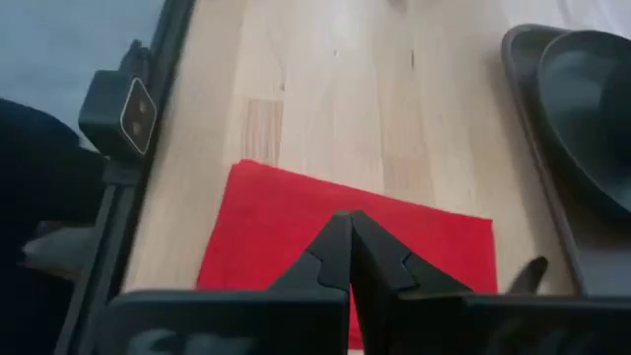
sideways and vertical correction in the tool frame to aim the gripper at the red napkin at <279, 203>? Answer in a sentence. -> In the tool frame, pointing the fingers straight at the red napkin at <279, 203> calls for a shift of 1.5 in left and 2.1 in down.
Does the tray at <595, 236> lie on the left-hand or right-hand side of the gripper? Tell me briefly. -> Right, I think.
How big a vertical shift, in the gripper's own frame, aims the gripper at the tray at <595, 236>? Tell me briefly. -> A correction of 4.1 in down.
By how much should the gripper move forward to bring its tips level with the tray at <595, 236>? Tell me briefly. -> Around 6.6 in to go.
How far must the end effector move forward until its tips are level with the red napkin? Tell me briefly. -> Roughly 5.2 in ahead of the tips.
